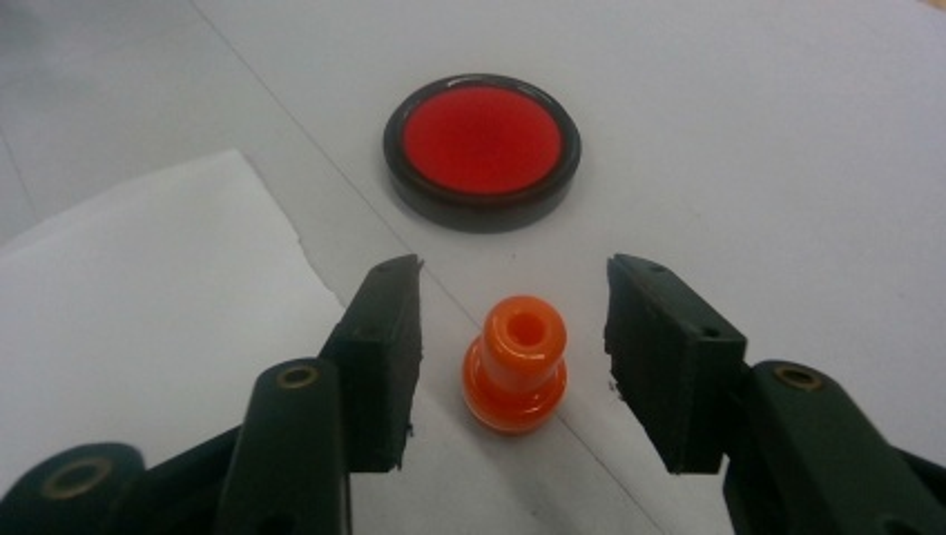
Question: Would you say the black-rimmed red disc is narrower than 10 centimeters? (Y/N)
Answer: Y

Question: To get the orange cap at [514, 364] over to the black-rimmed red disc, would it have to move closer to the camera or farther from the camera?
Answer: farther

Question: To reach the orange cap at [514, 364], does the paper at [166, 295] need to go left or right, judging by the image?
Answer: right

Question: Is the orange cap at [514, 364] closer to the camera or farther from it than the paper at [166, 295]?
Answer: closer

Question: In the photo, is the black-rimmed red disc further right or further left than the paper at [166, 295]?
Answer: right

